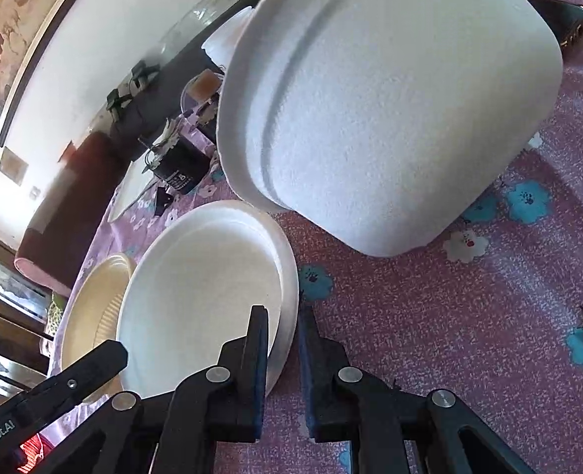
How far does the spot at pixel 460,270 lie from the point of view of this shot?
The spot at pixel 460,270 sits about 4.7 inches away.
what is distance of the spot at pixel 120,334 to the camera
6.7 inches from the camera.
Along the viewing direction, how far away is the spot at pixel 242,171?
3.6 inches from the camera.
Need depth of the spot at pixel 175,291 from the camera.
Depth: 7.5 inches.
